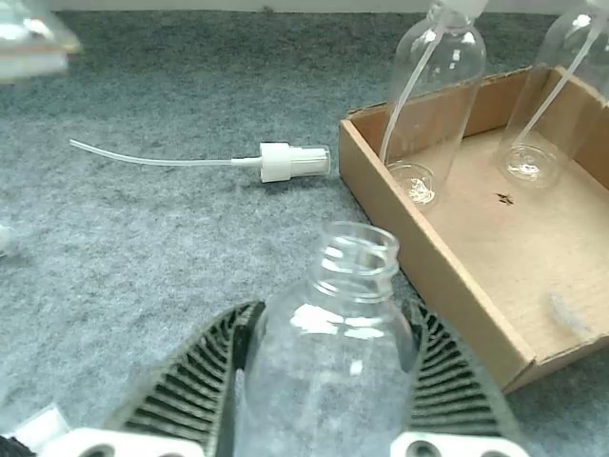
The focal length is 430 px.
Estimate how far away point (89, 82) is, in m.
0.328
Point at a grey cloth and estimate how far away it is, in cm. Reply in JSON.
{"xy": [136, 252], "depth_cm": 22.9}
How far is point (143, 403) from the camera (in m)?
0.081
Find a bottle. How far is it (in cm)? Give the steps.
Position in the image: (441, 54)
Edges: (390, 94), (471, 107)
Span in the image = sqrt((471 - 390)^2 + (107 - 94)^2) = 82 px
True span: about 3.9 cm
Depth = focal length * true span / span in the image = 430 * 3.9 / 82 = 20.5 cm
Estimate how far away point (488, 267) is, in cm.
22.7
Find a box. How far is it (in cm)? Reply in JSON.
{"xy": [489, 262], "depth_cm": 22.9}
